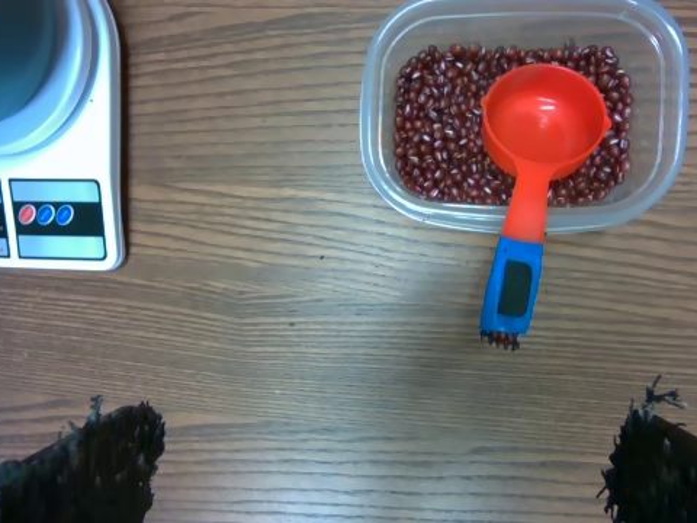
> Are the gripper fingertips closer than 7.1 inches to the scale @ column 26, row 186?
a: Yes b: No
b
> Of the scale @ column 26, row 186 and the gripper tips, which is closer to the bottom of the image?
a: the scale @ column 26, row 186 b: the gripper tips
b
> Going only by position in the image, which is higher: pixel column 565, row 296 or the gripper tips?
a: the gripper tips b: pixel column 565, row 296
b
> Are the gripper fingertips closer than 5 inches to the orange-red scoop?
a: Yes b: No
b
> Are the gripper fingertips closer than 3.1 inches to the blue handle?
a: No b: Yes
a
